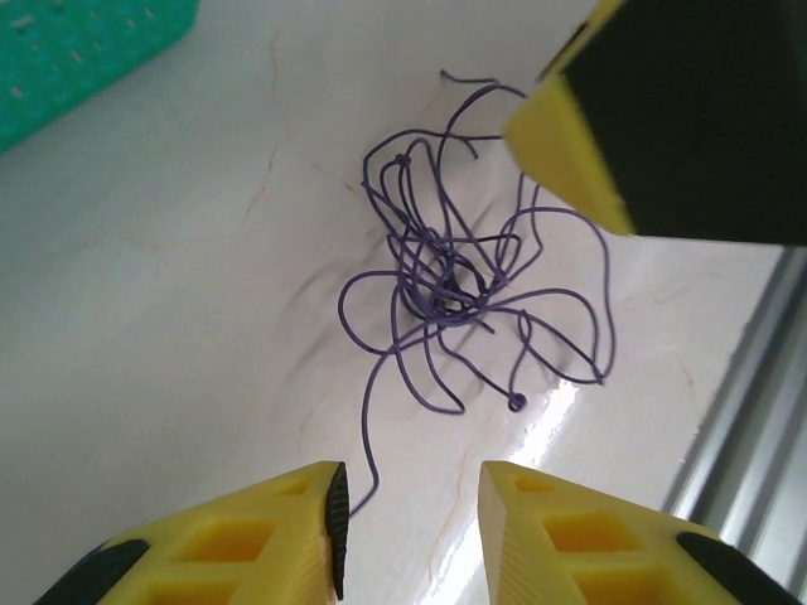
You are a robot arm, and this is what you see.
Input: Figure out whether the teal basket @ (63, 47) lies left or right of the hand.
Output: left
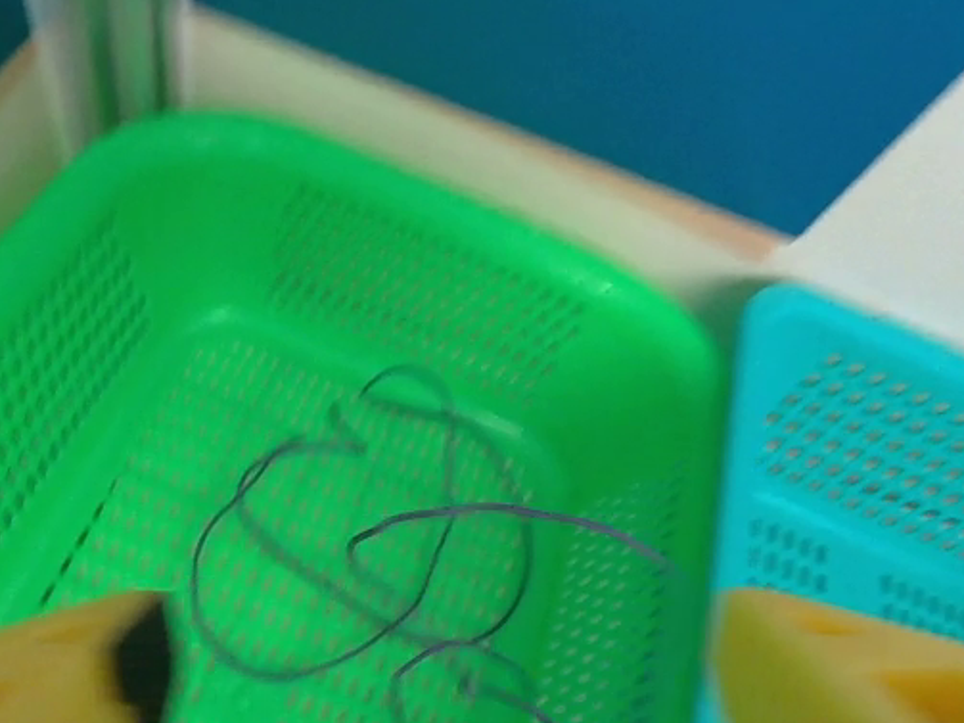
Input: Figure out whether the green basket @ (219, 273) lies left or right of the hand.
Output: left
